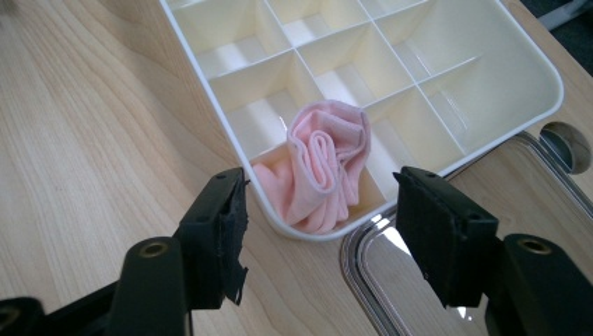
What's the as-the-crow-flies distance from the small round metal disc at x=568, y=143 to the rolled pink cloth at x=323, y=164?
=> 26.9 centimetres
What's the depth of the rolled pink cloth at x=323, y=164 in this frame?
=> 16.2 centimetres
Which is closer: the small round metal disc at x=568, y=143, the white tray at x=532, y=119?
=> the white tray
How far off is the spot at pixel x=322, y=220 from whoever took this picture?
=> 16.7 centimetres
